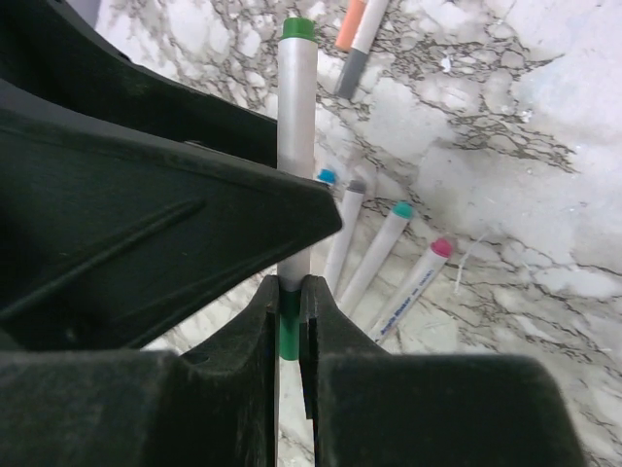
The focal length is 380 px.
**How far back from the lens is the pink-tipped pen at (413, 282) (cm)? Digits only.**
22.9

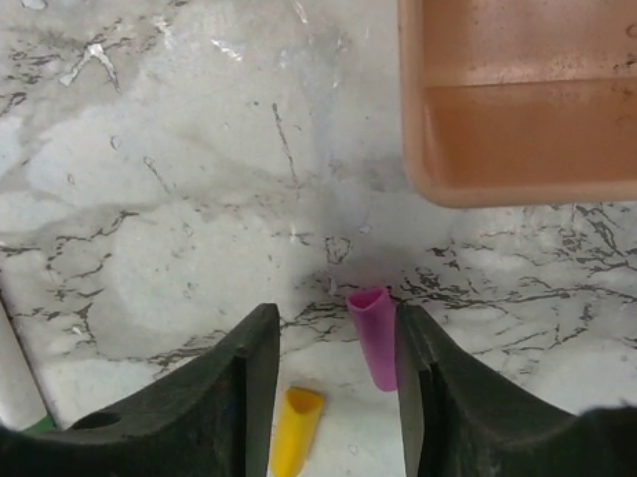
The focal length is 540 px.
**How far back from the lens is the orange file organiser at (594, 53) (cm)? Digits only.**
12.7

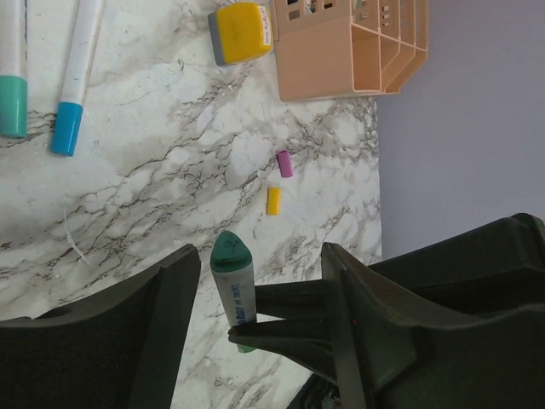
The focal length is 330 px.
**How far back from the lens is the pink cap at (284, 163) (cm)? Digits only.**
38.2

